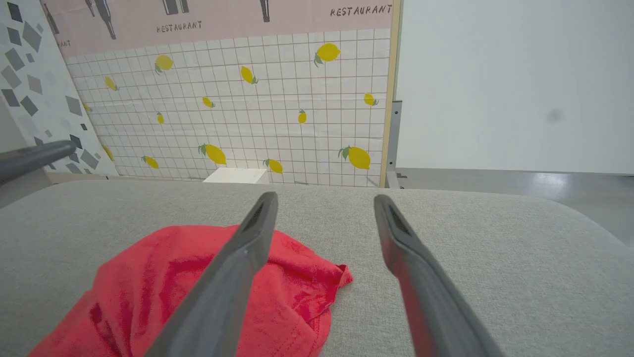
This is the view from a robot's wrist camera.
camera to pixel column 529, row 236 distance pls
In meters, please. 0.306
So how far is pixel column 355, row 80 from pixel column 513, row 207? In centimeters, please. 58.6
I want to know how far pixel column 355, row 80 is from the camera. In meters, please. 0.795
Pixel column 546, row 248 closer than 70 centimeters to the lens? yep
